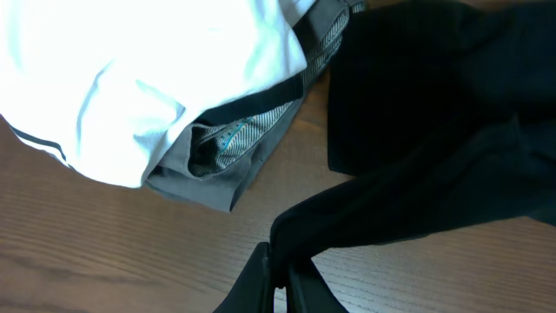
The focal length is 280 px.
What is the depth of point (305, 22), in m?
0.228
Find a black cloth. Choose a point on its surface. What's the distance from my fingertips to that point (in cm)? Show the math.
Where the fingertips would meet: pixel (277, 256), depth ≈ 9.5 cm
Black cloth: pixel (259, 103), depth ≈ 20.9 cm
Ahead = object depth - fingertip depth = 20.9 - 9.5 = 11.4 cm
Right of the fingertips ≈ -1.4 cm
Down from the fingertips ≈ -7.4 cm
Total distance = sqrt(ahead^2 + right^2 + down^2) = sqrt(11.4^2 + (-1.4)^2 + (-7.4)^2) = 13.7 cm
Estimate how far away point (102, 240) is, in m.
0.323
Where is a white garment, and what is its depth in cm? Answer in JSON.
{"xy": [116, 69], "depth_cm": 17.0}
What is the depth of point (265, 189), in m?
0.290
